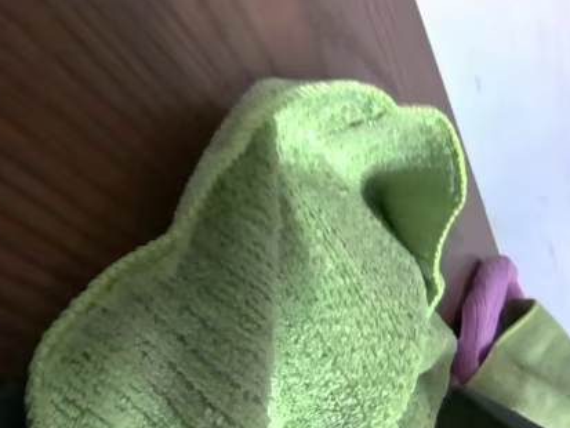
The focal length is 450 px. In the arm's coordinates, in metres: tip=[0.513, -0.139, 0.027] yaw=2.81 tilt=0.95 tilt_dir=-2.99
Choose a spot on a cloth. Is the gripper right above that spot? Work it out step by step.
Cloth: pixel (240, 365)
Spot straight below the gripper: (177, 389)
Gap right in the picture ≈ 0.012 m
Gap up in the picture ≈ 0.004 m
Picture right, in the arm's axes = (cos(yaw), sin(yaw)) = (cos(2.81), sin(2.81)) = (-0.946, 0.326)
Picture up, in the arm's axes = (-sin(yaw), cos(yaw)) = (-0.326, -0.946)
Move = gap right · picture right + gap up · picture up = 0.012 · (-0.946, 0.326) + 0.004 · (-0.326, -0.946) = (-0.013, 0.000) m
Goal = tip + move = (0.513, -0.139) + (-0.013, 0.000) = (0.500, -0.139) m
Length of the move = √((-0.013)² + 0.000²) = 0.013 m
Lined up (within 0.02 m)? 0.013 < 0.02, so yes
